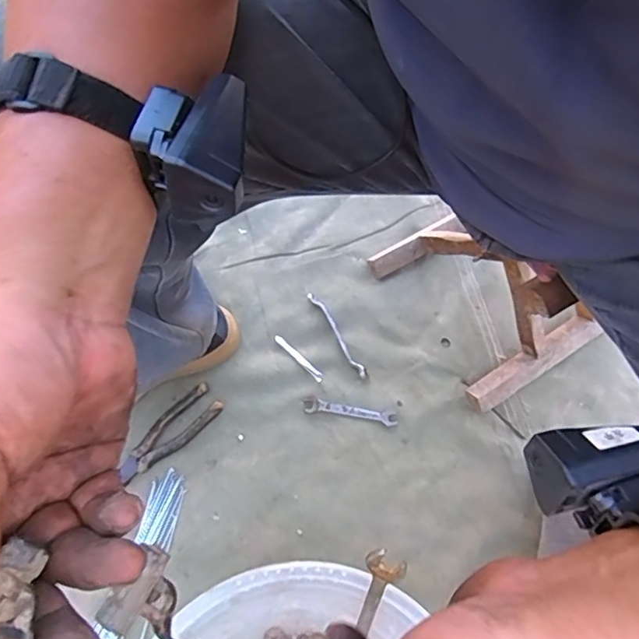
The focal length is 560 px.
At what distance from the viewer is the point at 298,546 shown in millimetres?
658

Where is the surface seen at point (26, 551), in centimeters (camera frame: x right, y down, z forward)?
(-9.8, 7.7, 19.8)

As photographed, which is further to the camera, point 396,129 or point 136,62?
point 396,129

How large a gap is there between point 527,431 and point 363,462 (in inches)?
8.67

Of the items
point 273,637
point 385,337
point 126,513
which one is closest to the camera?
point 126,513

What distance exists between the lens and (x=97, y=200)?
0.757 feet

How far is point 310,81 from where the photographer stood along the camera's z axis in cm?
35.3

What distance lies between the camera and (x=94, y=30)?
0.772 feet

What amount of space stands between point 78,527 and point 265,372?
529 mm

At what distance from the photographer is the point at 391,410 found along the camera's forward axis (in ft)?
2.368

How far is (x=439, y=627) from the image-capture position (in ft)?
0.624

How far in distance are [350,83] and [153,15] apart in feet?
0.504

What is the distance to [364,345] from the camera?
2.484ft

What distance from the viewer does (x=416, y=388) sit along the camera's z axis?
0.737 m

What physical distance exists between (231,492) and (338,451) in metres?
0.136

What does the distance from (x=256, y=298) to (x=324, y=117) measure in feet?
1.415

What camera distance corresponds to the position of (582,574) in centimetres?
19.9

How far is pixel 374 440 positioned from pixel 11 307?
0.561 metres

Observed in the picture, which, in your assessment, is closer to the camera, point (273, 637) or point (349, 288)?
point (273, 637)

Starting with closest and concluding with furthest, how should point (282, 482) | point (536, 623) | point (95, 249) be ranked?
point (536, 623) → point (95, 249) → point (282, 482)

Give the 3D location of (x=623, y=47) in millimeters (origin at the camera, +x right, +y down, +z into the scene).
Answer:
(99, -89, 174)

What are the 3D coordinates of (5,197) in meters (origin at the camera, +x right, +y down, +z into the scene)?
(-0.119, -0.047, 0.217)
